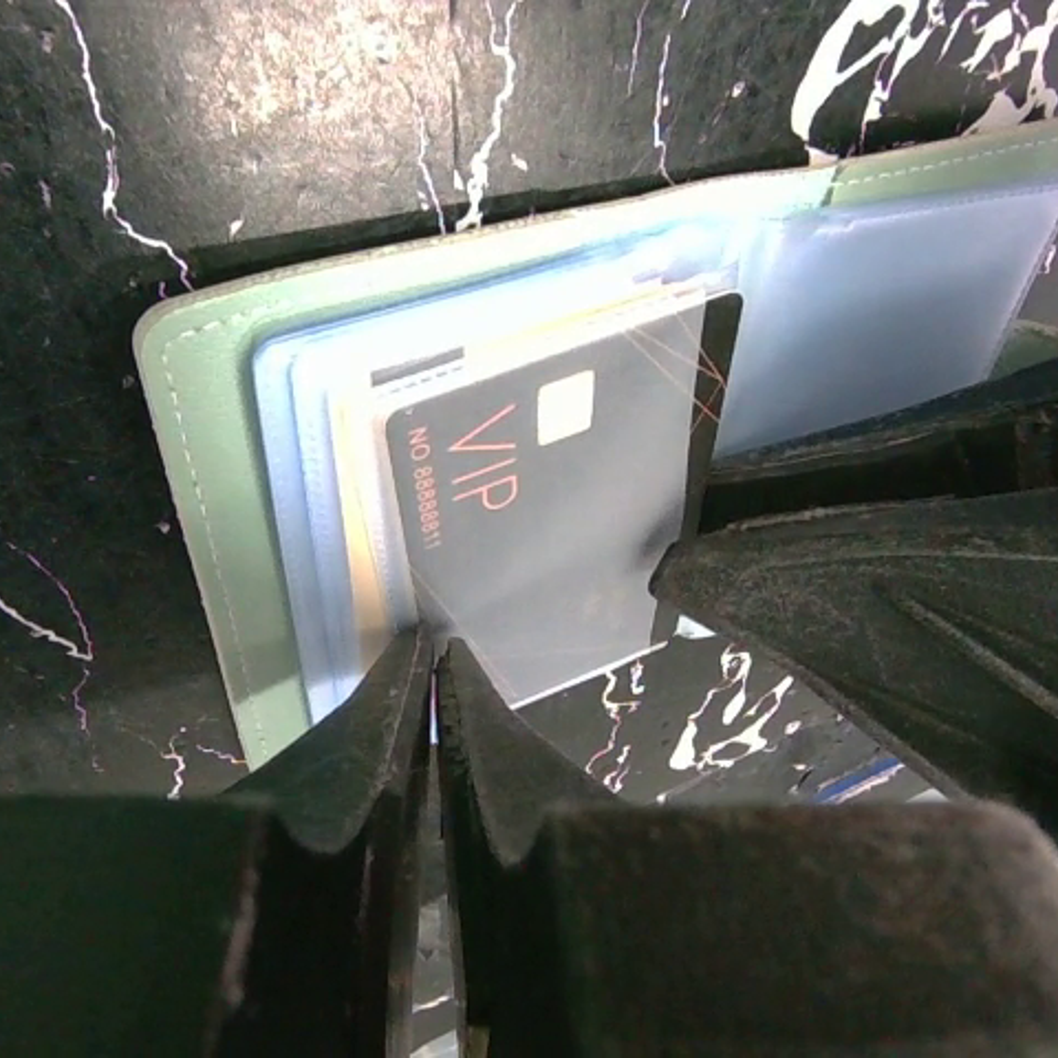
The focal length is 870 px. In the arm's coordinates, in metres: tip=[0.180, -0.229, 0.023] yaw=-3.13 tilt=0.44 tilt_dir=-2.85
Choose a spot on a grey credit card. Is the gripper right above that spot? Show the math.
Grey credit card: at (541, 474)
Spot straight below the gripper: (408, 606)
Gap right in the image ≈ 0.017 m
Gap up in the image ≈ 0.034 m
Image right, in the arm's axes = (cos(yaw), sin(yaw)) = (cos(-3.13), sin(-3.13)) = (-1.000, -0.012)
Image up, in the arm's axes = (-sin(yaw), cos(yaw)) = (0.012, -1.000)
Move = gap right × image right + gap up × image up = 0.017 × (-1.000, -0.012) + 0.034 × (0.012, -1.000) = (-0.017, -0.034) m
Goal = tip + move = (0.180, -0.229) + (-0.017, -0.034) = (0.163, -0.263) m
Distance to move = √((-0.017)² + (-0.034)²) = 0.038 m
Lined up (within 0.02 m)? 0.038 ≥ 0.02, so no
